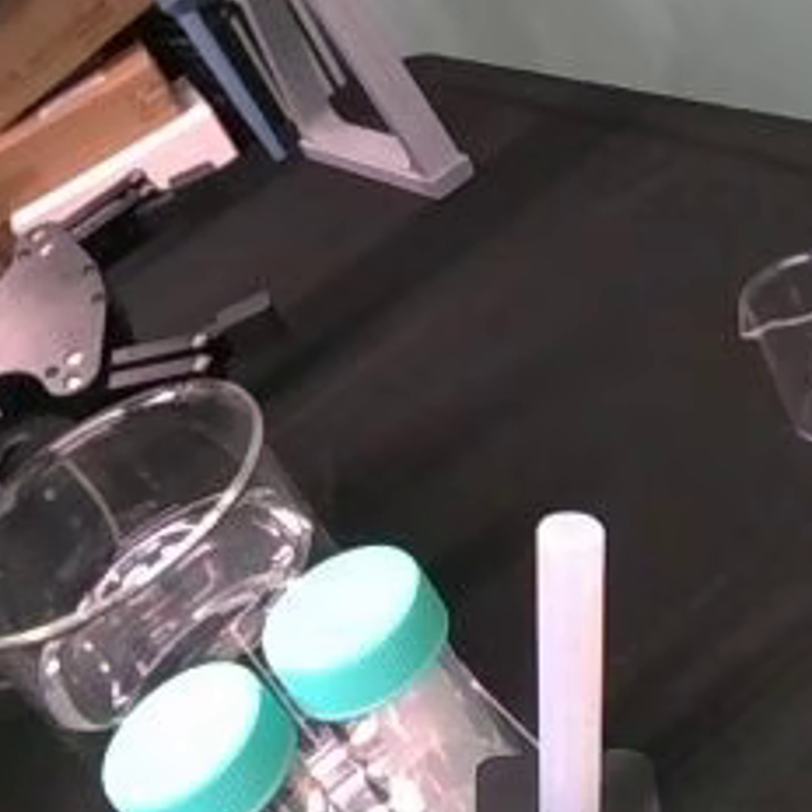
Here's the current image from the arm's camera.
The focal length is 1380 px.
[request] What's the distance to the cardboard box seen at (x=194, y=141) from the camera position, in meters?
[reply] about 1.842 m
